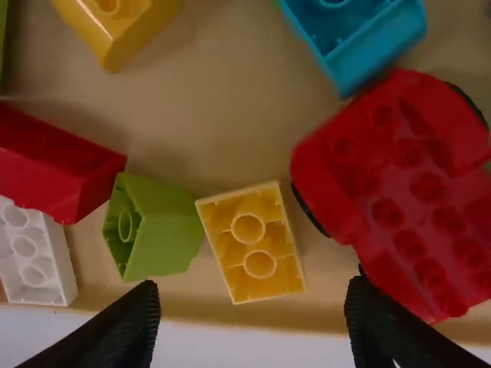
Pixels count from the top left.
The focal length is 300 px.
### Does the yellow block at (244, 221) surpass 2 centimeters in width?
yep

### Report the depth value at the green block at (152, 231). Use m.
0.112 meters

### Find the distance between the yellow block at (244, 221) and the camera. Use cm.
11.9 centimeters

